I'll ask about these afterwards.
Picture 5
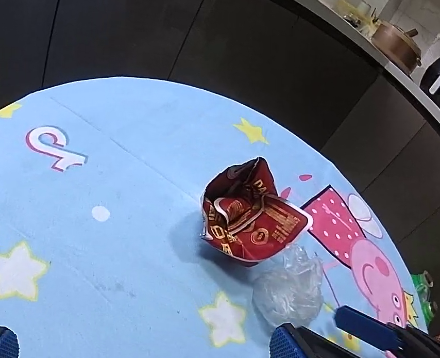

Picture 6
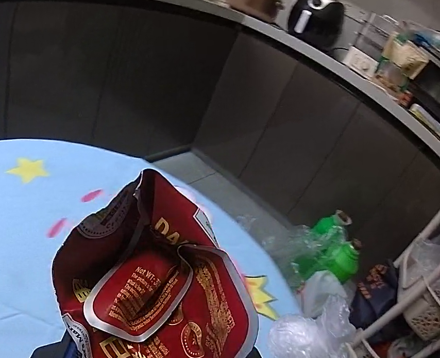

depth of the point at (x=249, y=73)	1.412 m.
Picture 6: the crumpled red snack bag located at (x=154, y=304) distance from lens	0.092 m.
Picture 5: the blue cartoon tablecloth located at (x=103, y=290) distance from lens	0.168 m.
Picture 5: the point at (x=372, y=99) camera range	1.390 m.
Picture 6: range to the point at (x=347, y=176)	1.288 m.
